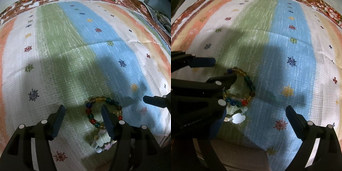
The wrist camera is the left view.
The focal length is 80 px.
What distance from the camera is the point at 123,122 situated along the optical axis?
0.073 m

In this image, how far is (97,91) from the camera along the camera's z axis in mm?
138

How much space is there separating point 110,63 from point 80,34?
0.104 m

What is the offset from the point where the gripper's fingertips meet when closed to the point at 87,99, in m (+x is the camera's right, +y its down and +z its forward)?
(0.007, -0.014, 0.001)

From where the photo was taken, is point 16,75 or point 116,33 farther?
point 116,33

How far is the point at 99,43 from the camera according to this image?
169 mm

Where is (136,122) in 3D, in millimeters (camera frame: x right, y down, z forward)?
(107, 76, 131)

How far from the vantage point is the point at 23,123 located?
3.89 inches

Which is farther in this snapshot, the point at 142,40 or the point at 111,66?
the point at 142,40

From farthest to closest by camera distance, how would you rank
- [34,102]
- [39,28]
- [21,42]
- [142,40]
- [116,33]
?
1. [142,40]
2. [116,33]
3. [39,28]
4. [21,42]
5. [34,102]

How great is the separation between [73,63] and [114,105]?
4.18 inches

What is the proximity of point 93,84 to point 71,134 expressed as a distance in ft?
0.304

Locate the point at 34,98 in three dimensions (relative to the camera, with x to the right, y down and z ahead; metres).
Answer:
(-0.087, 0.022, 0.116)

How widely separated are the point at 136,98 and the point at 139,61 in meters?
0.105

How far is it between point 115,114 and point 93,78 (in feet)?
0.248

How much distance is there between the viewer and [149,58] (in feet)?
0.637

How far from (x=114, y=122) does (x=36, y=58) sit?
0.576 ft

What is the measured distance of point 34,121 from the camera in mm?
105

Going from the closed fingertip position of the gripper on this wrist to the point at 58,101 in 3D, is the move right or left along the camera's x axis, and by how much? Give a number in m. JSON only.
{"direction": "left", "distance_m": 0.038}

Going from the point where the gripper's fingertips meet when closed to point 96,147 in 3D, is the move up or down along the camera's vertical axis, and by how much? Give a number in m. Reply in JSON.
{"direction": "down", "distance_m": 0.068}

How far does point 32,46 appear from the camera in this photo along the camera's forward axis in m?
0.144

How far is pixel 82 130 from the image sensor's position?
115 millimetres

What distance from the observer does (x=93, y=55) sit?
157mm

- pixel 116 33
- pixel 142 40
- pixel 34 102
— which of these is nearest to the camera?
pixel 34 102

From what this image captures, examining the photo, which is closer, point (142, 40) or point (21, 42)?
point (21, 42)

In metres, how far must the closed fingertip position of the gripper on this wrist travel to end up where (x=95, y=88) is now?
0.040

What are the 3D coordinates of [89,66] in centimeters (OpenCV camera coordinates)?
(0.7, -3.7, 14.9)
